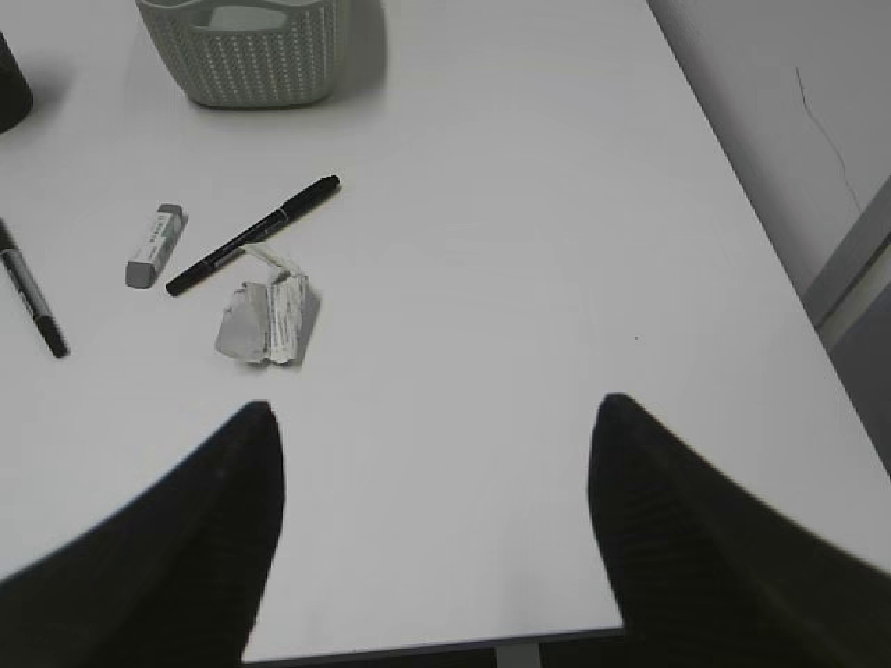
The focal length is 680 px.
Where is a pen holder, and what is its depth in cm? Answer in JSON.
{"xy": [240, 54], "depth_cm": 48.2}
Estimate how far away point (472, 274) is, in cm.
43.5
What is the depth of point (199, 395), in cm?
37.8
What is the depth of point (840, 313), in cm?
42.3
